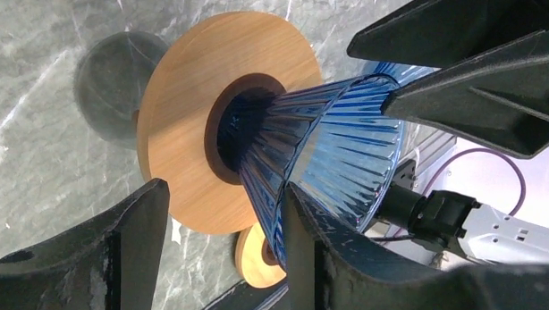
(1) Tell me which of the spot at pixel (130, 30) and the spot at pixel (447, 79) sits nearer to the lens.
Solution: the spot at pixel (447, 79)
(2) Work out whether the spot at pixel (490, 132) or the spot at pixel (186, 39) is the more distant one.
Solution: the spot at pixel (490, 132)
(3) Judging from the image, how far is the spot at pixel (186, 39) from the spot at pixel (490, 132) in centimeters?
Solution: 14.9 cm
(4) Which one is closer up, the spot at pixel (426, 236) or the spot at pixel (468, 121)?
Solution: the spot at pixel (468, 121)
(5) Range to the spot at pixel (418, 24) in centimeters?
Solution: 19.6 cm
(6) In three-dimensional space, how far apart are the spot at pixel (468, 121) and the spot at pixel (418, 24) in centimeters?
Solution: 5.3 cm
